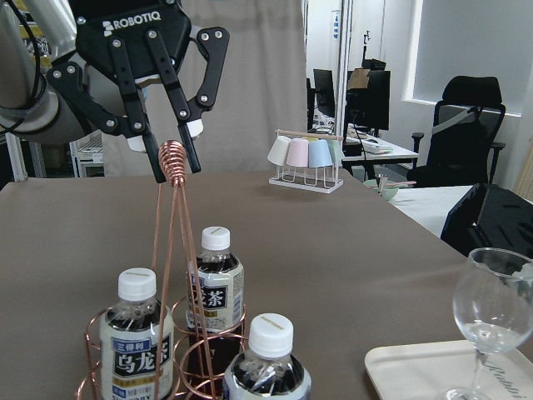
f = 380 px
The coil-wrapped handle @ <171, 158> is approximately 1.9 cm in width.
